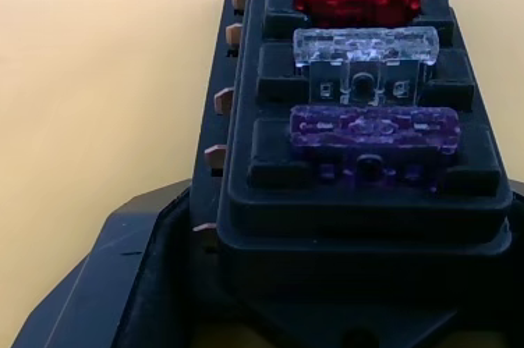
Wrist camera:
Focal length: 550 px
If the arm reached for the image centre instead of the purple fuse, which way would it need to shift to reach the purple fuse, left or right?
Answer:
right
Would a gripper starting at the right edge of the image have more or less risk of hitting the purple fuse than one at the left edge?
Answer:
more
